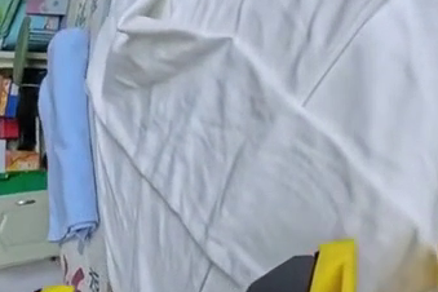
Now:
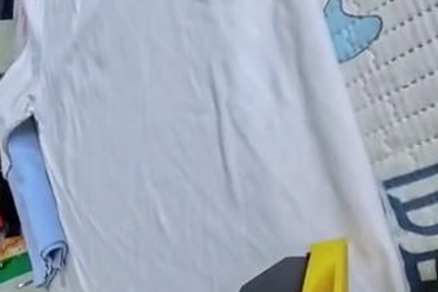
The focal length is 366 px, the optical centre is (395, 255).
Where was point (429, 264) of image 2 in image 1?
out of view
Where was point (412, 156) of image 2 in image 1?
out of view
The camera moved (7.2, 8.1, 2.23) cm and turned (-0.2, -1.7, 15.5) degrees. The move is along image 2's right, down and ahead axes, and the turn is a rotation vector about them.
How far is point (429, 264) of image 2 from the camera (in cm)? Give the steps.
Match in image 1: out of view, so can't triangulate
Depth by eye ≈ 16.0 cm
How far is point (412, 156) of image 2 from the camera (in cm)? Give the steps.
Match in image 1: out of view, so can't triangulate
Depth by eye ≈ 14.7 cm
